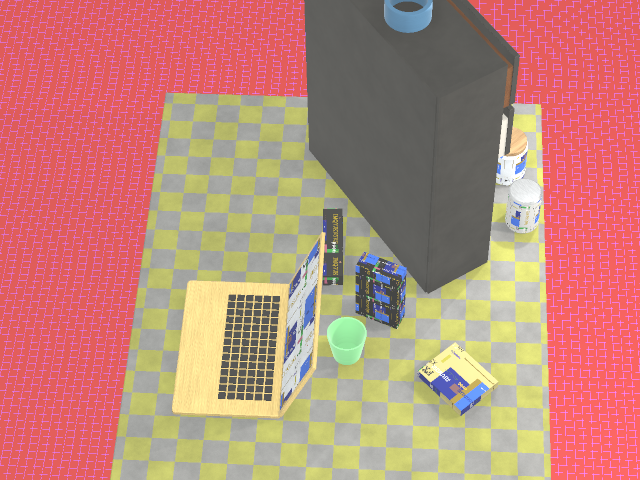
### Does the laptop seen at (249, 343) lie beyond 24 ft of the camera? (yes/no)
no

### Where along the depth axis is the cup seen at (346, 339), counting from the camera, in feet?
12.1

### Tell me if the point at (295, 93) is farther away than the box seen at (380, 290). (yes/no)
yes

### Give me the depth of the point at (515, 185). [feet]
12.5

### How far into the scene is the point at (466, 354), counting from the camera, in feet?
12.0

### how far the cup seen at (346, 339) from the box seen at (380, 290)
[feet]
0.5

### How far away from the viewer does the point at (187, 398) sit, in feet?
11.8

